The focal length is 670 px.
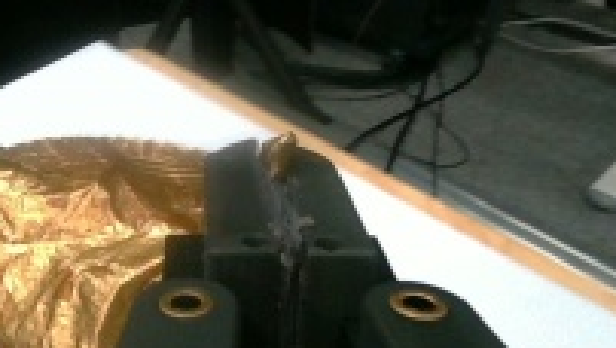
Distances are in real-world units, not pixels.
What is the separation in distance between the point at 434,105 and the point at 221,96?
1189mm

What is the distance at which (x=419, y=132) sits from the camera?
1665 mm

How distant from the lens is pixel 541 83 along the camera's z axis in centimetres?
184.2

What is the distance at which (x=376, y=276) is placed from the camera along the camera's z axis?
82mm

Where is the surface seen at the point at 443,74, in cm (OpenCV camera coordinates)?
(35.5, -26.8, 186.9)

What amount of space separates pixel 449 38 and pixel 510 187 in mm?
502

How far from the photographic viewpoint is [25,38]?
1.362 meters

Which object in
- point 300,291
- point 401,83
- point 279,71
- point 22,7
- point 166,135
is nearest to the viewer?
point 300,291

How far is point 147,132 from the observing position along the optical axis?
56.7 centimetres

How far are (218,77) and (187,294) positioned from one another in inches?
68.93

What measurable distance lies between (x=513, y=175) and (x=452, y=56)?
0.513 m

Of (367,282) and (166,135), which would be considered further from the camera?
(166,135)

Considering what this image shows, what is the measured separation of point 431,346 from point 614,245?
4.794 ft

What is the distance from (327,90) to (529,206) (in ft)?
1.893

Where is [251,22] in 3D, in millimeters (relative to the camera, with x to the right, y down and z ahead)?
(-142, -370, 1622)

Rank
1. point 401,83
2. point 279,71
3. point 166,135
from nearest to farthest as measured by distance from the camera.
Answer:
point 166,135, point 279,71, point 401,83

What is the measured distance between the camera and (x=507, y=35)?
6.661 feet

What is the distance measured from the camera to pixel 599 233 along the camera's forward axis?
4.687ft

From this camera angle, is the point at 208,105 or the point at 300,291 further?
the point at 208,105

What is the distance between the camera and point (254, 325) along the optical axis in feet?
0.267

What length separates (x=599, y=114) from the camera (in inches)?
68.73

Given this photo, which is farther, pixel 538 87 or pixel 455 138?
pixel 538 87

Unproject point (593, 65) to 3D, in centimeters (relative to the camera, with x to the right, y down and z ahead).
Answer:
(74.8, -29.0, 191.5)
